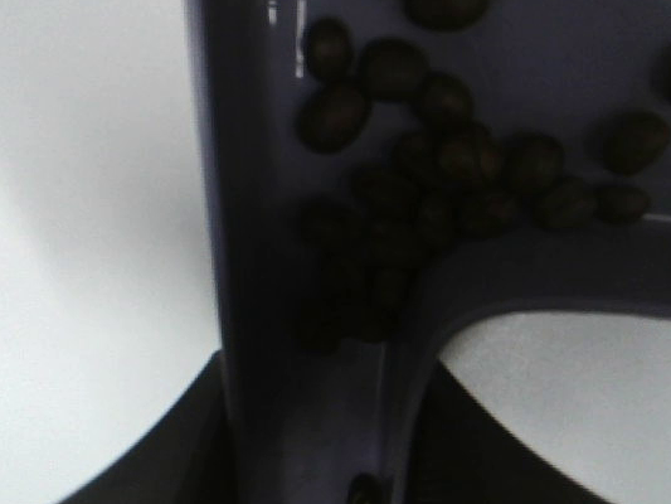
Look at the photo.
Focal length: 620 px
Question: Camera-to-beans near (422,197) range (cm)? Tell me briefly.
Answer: 10 centimetres.

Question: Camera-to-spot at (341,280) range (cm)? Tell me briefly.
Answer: 11 centimetres.

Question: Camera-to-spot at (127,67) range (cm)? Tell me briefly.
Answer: 11 centimetres.

